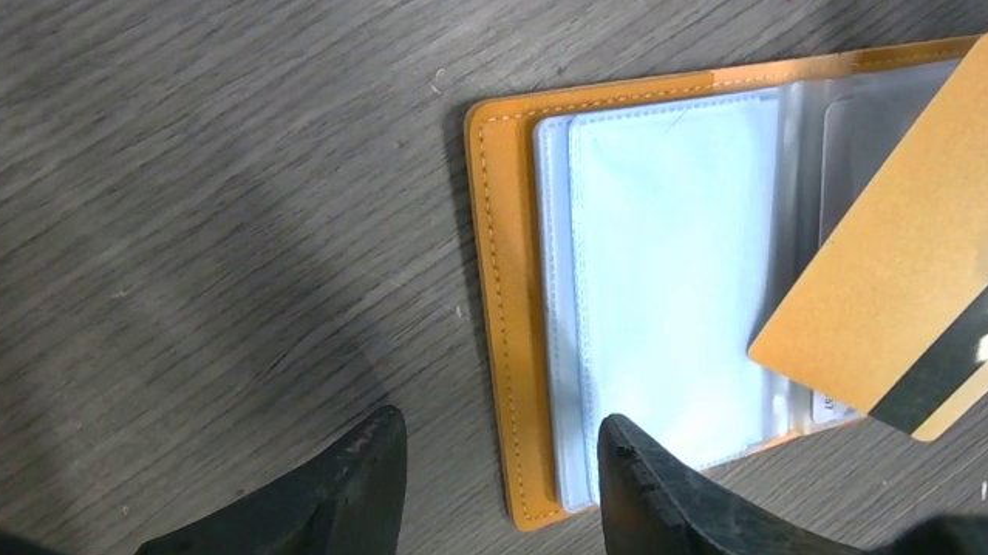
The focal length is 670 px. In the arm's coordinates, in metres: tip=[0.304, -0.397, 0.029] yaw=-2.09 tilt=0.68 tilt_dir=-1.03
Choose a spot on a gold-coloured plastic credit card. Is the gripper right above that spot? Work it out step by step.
Gold-coloured plastic credit card: at (922, 217)
Spot straight below the gripper: (485, 404)
Gap right in the image ≈ 0.087 m
Gap up in the image ≈ 0.043 m
Image right, in the arm's axes = (cos(yaw), sin(yaw)) = (cos(-2.09), sin(-2.09)) = (-0.496, -0.868)
Image up, in the arm's axes = (-sin(yaw), cos(yaw)) = (0.868, -0.496)
Move = gap right × image right + gap up × image up = 0.087 × (-0.496, -0.868) + 0.043 × (0.868, -0.496) = (-0.006, -0.097) m
Target = tip + move = (0.304, -0.397) + (-0.006, -0.097) = (0.298, -0.494) m
Distance to move = √((-0.006)² + (-0.097)²) = 0.097 m
Lined up (within 0.02 m)? 0.097 ≥ 0.02, so no
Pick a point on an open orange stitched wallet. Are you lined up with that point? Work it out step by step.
Open orange stitched wallet: at (660, 272)
Spot straight below the gripper: (485, 404)
Gap right in the image ≈ 0.042 m
Gap up in the image ≈ 0.030 m
Image right, in the arm's axes = (cos(yaw), sin(yaw)) = (cos(-2.09), sin(-2.09)) = (-0.496, -0.868)
Image up, in the arm's axes = (-sin(yaw), cos(yaw)) = (0.868, -0.496)
Move = gap right × image right + gap up × image up = 0.042 × (-0.496, -0.868) + 0.030 × (0.868, -0.496) = (0.005, -0.051) m
Target = tip + move = (0.304, -0.397) + (0.005, -0.051) = (0.309, -0.448) m
Distance to move = √(0.005² + (-0.051)²) = 0.051 m
Lined up (within 0.02 m)? 0.051 ≥ 0.02, so no
